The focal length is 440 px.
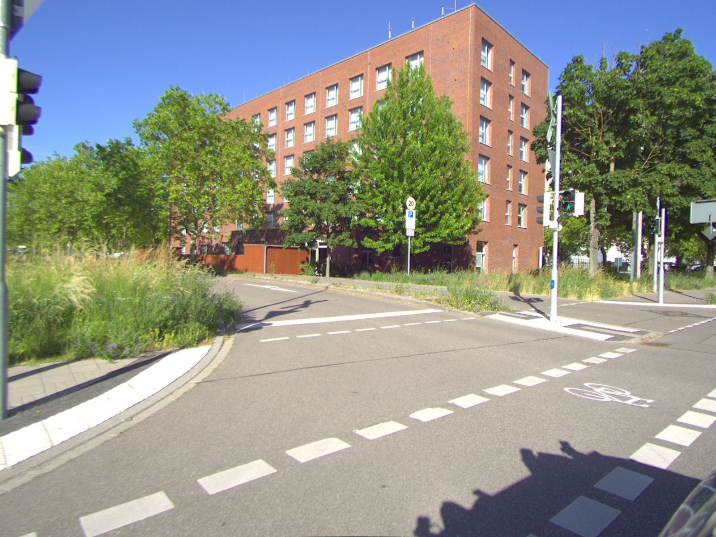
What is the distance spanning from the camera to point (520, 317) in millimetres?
11138

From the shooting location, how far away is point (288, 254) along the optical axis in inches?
1293

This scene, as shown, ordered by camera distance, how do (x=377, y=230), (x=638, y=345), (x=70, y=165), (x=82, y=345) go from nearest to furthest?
1. (x=82, y=345)
2. (x=638, y=345)
3. (x=377, y=230)
4. (x=70, y=165)

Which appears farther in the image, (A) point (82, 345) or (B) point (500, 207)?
(B) point (500, 207)

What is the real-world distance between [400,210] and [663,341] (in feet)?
55.4

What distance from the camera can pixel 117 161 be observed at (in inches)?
1336

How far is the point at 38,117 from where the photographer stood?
3926 millimetres

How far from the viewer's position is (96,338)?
6.20 metres

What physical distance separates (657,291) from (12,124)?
22699mm

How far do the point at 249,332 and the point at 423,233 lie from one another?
20782mm

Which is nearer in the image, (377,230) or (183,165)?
(377,230)

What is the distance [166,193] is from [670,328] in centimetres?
3481

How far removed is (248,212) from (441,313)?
2711 cm

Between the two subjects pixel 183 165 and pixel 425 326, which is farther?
pixel 183 165

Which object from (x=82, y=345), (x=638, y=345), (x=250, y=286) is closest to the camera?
(x=82, y=345)

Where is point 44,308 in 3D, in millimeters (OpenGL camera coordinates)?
(-4768, -591, -6758)

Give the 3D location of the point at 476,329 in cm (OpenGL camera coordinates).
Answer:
(245, -121, -918)

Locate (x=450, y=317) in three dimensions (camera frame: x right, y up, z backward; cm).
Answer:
(224, -114, -1072)

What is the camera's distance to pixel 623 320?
37.5 ft

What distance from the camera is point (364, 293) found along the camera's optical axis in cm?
1530

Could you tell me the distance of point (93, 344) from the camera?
5915 millimetres

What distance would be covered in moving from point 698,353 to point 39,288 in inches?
433

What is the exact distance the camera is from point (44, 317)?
652 centimetres
